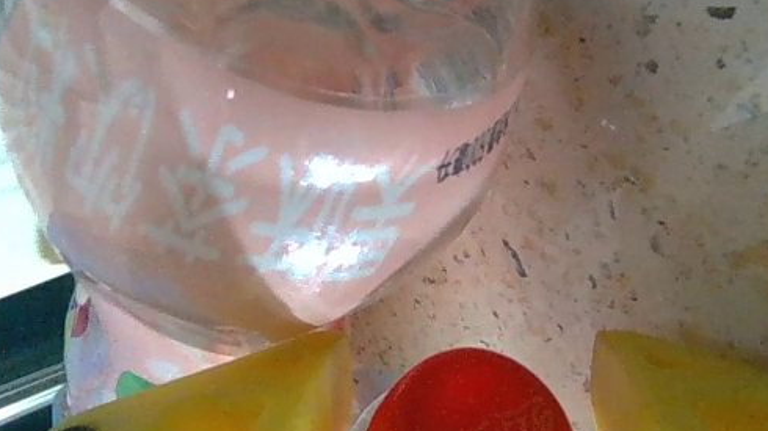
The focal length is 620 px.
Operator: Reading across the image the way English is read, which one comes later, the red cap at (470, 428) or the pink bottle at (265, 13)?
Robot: the red cap
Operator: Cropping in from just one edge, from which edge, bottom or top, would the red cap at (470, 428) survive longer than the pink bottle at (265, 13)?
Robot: top
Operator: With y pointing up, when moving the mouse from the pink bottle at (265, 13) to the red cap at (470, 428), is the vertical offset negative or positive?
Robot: negative
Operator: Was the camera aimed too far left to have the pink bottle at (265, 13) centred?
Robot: no
